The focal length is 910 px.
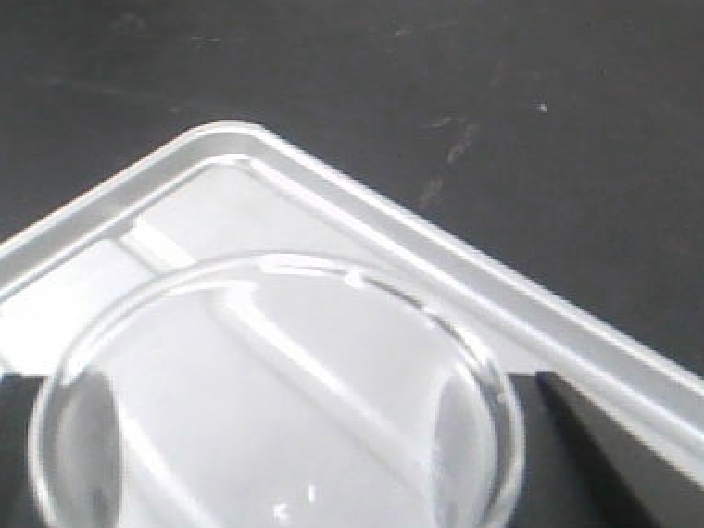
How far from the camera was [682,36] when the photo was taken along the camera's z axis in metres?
0.319

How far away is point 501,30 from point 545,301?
0.450 feet

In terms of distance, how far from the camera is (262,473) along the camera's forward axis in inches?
7.28

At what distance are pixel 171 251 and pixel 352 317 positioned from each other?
5.01 inches

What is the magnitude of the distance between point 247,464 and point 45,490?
9.6cm

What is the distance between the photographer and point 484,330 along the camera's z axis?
0.228 metres

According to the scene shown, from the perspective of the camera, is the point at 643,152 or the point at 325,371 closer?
the point at 325,371

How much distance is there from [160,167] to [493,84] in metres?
0.114

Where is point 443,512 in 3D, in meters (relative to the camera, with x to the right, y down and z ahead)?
(0.010, 0.028, 0.109)

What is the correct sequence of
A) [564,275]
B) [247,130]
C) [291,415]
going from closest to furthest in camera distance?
1. [291,415]
2. [564,275]
3. [247,130]

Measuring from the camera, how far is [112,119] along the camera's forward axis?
286mm

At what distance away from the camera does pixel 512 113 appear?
0.943 feet

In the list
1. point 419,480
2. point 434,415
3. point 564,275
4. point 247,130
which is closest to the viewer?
point 434,415

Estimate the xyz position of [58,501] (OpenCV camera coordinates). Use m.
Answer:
(-0.029, 0.023, 0.091)

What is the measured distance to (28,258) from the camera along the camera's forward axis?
23.0cm

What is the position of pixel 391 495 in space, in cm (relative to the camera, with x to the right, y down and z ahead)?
(0.6, 3.9, 15.9)

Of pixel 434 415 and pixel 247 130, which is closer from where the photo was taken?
pixel 434 415

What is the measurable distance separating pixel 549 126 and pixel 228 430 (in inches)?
6.32

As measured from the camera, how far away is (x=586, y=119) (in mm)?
285

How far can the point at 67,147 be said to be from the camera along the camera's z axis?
0.903 ft

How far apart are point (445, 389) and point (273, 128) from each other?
0.593 ft

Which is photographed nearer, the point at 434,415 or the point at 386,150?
the point at 434,415

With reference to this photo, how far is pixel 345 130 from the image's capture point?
0.281m
